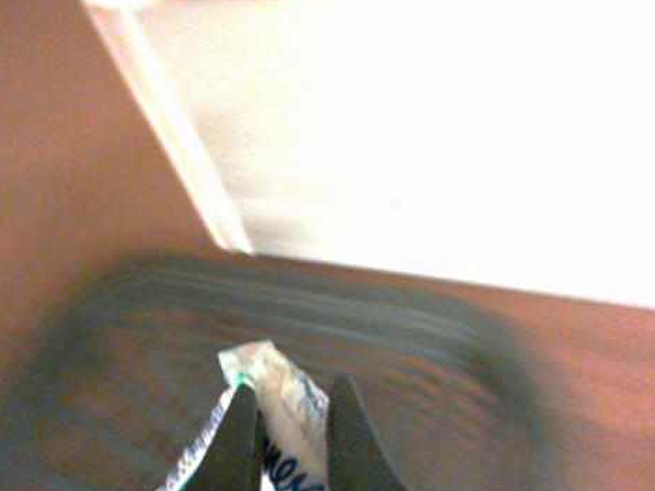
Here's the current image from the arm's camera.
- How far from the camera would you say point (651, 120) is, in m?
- 0.380 m
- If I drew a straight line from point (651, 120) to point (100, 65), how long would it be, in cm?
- 50.1 cm
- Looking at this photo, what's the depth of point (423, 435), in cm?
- 47.0 cm
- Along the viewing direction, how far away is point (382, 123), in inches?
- 18.0 in
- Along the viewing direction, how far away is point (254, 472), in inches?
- 2.6 in
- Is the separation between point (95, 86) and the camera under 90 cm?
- yep
